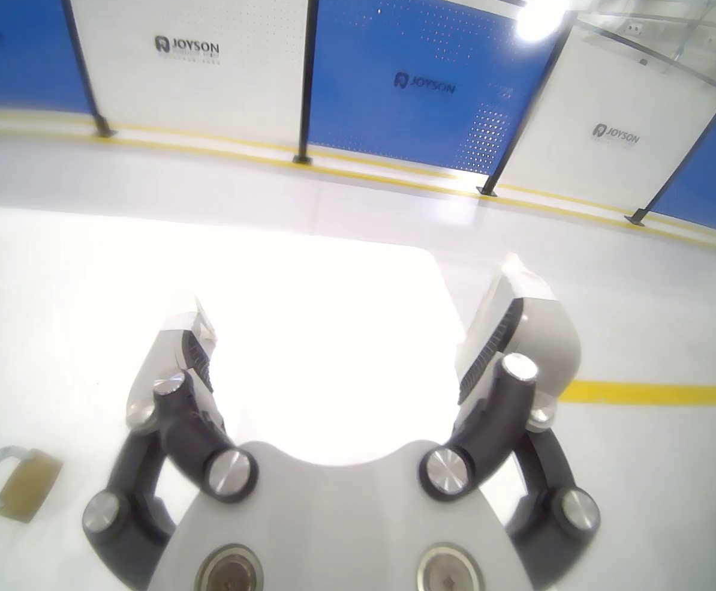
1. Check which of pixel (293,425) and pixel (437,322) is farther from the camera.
pixel (437,322)
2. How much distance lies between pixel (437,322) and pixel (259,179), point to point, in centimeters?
~179.8 cm
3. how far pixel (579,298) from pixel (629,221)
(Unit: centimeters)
~155.4 cm
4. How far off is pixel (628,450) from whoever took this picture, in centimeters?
~102.9 cm
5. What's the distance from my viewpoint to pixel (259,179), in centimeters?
~181.5 cm
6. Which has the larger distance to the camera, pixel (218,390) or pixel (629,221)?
pixel (629,221)
